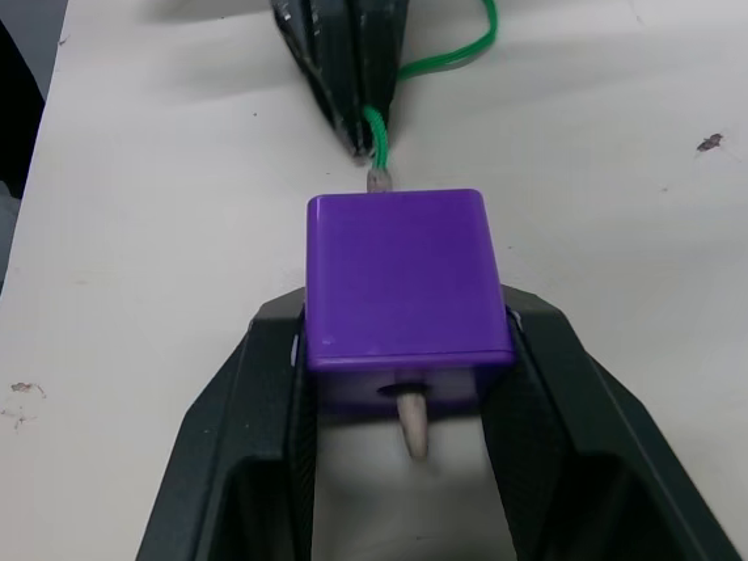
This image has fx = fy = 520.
How wide is the purple block at (405, 307) where the fingers would close on it? (in centimetres) A rough figure will do. 3 centimetres
